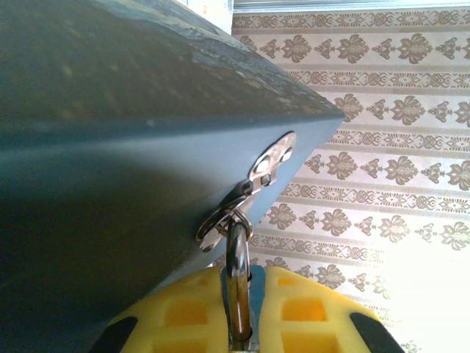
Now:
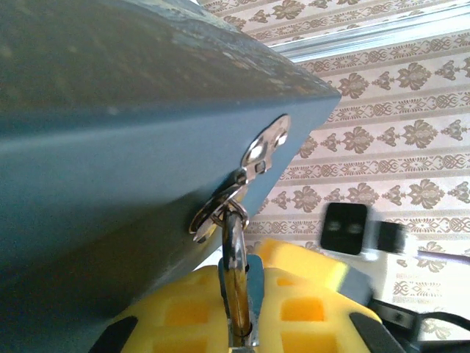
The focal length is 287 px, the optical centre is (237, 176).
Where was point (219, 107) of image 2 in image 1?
moved
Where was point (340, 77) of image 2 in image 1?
[341, 37]
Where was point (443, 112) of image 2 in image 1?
[435, 92]
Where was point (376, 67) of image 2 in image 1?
[379, 32]
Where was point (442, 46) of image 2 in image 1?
[449, 20]
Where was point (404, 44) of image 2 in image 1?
[413, 11]
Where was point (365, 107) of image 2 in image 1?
[360, 73]
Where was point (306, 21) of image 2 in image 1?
out of view
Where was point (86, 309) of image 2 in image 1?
on the gripper
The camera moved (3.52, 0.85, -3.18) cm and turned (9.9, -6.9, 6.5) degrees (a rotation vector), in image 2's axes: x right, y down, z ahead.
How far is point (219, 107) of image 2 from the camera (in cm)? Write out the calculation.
Same point in image 1: it moved, so can't triangulate
Depth by eye ≈ 5.9 cm
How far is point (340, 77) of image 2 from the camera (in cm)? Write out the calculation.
Same point in image 1: (341, 37)
Lens distortion: small
Corrected for the turn = (341, 37) rotated by (-9.9, 6.9, -6.5) degrees = (359, 77)
Disparity in x = 359 - 340 = 19 px
Pixels from centre = 359 - 237 = 122 px
Depth = (focal length * move right - pixels from centre * move ahead) / disparity = (287 * 3.52 - 122 * (-3.18)) / 19 = (1010.24 - (-387.96)) / 19 = 1398.2 / 19 = 73.6 cm
